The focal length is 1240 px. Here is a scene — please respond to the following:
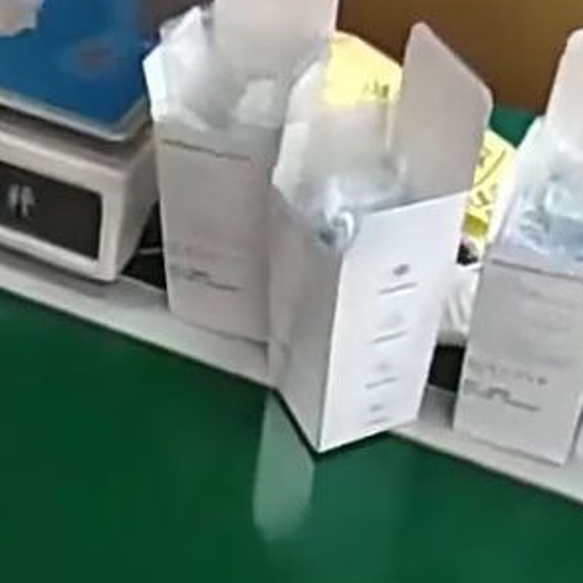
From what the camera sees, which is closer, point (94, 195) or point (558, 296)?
point (558, 296)

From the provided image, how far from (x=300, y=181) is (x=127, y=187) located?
0.144 m

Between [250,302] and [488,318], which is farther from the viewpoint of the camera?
[250,302]

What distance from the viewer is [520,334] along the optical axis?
69.4cm

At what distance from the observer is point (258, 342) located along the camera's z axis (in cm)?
78.6

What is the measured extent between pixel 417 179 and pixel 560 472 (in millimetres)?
221

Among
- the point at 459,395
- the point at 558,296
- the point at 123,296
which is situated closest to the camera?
the point at 558,296

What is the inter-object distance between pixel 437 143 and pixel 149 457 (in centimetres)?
30.7

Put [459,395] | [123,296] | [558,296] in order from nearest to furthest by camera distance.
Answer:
1. [558,296]
2. [459,395]
3. [123,296]

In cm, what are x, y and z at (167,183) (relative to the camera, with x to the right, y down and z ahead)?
(-7.3, -6.3, 73.4)

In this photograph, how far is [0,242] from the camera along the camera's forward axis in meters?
0.824

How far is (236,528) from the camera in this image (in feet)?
2.675

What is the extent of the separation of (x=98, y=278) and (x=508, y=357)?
10.90 inches

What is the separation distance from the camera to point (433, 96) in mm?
628

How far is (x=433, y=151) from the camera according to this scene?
637 mm

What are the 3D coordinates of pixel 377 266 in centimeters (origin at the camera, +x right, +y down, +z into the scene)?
(4.5, -1.2, 65.0)

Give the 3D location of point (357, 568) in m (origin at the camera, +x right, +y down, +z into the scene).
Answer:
(0.043, 0.177, 0.782)

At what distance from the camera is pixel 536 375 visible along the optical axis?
712 millimetres

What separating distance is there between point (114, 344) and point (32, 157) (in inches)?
5.17

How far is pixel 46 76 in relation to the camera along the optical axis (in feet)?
2.693

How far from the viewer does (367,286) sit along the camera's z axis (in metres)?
0.656

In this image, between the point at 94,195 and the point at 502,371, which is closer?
the point at 502,371

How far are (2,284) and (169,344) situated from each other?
12.1 cm
